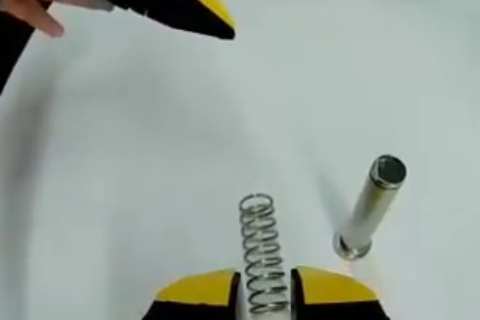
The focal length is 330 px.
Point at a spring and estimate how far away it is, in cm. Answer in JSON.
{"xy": [260, 247], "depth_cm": 13.2}
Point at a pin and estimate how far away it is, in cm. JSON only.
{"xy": [369, 205], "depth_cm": 10.4}
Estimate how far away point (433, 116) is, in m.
0.19
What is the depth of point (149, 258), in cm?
13.2
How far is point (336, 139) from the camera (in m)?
0.18
